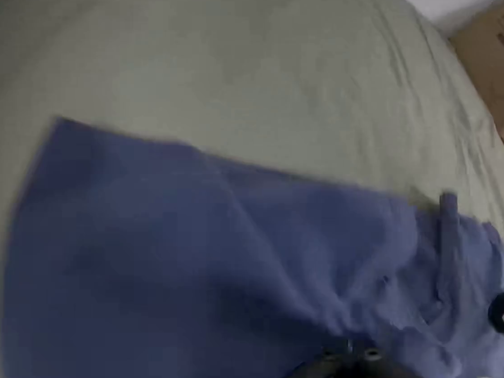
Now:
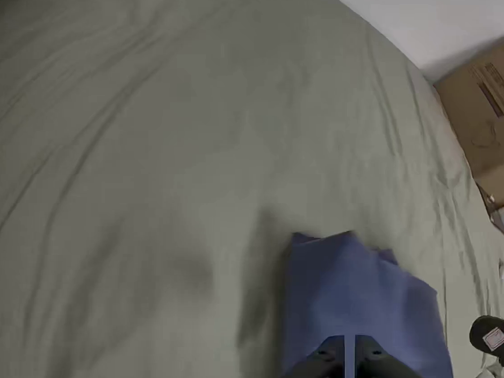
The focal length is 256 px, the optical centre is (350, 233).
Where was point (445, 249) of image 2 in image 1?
[474, 198]
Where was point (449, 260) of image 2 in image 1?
[479, 212]
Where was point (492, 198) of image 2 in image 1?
out of view
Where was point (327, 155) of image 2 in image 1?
[310, 65]
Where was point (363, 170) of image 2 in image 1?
[361, 89]
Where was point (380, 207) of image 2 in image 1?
[386, 132]
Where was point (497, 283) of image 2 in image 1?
out of view
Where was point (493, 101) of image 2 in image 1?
out of view
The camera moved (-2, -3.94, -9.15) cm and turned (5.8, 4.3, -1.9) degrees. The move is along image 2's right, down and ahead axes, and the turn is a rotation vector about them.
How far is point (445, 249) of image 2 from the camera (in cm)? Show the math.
Same point in image 1: (474, 198)
Lens distortion: too large to triangulate
Depth ~ 44.6 cm
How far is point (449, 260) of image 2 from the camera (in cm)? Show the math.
Same point in image 1: (479, 212)
Lens distortion: too large to triangulate
Depth ~ 44.1 cm
